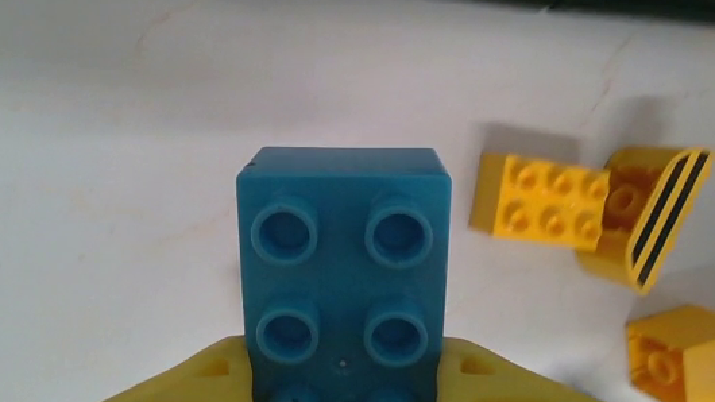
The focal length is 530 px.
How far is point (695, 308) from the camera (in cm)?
24.5
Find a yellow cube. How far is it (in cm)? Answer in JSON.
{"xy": [692, 355], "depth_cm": 21.3}
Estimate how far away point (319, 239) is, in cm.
8.0
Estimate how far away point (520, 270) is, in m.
0.23
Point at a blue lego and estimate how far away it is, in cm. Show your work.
Pixel: (344, 227)
Opposite edges: (244, 323), (443, 323)
Span in pixels = 443 − 244 = 199 px
Actual span ≈ 3.1 cm
Depth = focal length × actual span / span in pixels = 530 × 3.1 / 199 = 8.3 cm
